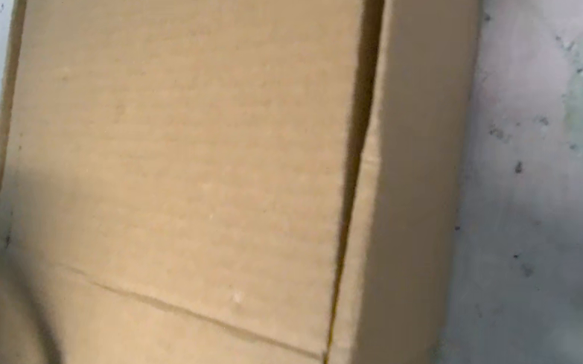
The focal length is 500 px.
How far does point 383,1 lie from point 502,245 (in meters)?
0.07

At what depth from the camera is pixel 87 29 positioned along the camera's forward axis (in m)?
0.15

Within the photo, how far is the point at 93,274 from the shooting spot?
0.438 feet

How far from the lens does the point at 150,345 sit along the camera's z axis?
0.12m

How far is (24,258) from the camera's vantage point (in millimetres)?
158

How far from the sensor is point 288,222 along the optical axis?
9.5 cm

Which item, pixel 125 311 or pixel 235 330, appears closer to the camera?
pixel 235 330

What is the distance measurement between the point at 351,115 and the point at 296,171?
0.57 inches

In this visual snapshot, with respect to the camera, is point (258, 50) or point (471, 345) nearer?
point (258, 50)

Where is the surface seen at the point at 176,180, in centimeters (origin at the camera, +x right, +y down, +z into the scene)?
(-2.6, 0.0, 11.6)

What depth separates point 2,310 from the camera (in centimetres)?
16.5

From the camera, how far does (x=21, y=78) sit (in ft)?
0.55

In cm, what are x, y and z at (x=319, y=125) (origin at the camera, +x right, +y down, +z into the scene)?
(0.6, -1.0, 9.3)

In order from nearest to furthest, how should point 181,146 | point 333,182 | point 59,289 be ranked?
1. point 333,182
2. point 181,146
3. point 59,289

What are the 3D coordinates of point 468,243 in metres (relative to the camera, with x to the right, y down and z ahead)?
(0.046, 0.015, 0.129)

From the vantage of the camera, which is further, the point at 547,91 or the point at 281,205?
the point at 547,91

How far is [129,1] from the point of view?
0.443ft

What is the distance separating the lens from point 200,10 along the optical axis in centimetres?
11.6

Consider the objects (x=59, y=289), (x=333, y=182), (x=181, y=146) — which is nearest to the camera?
(x=333, y=182)

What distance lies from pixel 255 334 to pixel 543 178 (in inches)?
3.00

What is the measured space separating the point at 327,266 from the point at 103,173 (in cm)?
7.4

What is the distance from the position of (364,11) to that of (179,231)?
5.9cm
